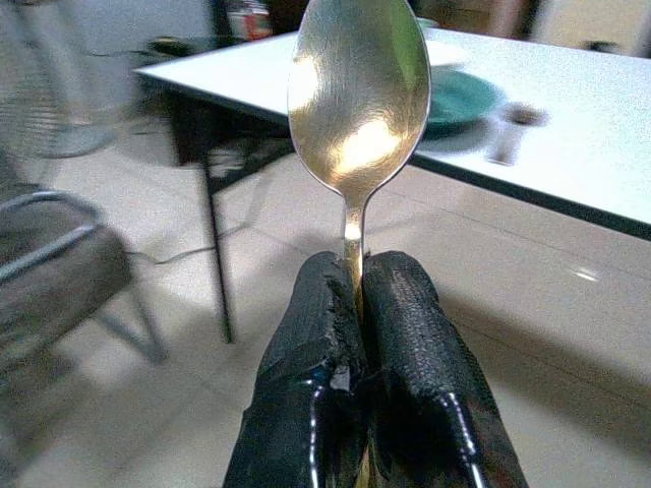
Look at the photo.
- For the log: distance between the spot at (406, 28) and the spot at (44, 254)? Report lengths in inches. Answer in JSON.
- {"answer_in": 30.1}
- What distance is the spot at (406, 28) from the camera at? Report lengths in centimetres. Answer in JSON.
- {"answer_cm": 11.2}
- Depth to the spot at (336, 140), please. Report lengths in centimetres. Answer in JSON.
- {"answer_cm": 11.8}
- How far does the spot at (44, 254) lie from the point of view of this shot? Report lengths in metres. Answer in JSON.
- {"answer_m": 0.691}
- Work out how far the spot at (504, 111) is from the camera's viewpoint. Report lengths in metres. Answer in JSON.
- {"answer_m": 0.512}
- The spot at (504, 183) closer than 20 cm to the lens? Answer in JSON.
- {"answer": false}
